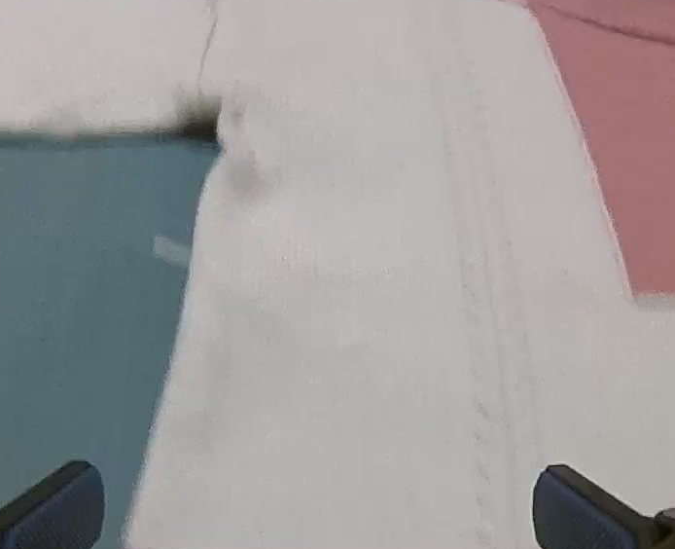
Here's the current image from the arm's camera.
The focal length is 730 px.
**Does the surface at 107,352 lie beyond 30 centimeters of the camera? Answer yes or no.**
No.

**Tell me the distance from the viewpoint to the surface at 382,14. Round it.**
Estimated at 31 centimeters.

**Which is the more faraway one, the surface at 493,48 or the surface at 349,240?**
The farther one is the surface at 493,48.

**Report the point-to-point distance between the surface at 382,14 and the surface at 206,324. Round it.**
I'd say 18 centimeters.

